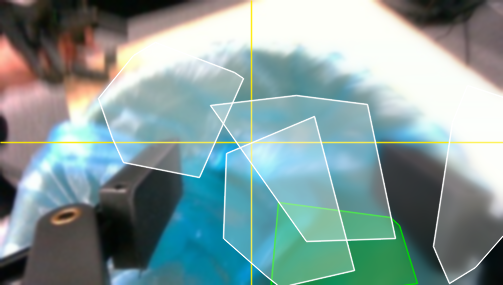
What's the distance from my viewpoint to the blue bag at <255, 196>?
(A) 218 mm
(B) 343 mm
A

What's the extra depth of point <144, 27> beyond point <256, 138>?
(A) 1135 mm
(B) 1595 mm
A

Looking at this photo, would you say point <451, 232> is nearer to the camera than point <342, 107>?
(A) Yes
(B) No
A

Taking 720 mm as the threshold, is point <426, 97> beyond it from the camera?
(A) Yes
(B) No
B

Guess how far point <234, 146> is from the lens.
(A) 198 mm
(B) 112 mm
A

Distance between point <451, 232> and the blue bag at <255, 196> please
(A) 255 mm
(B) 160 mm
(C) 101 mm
B

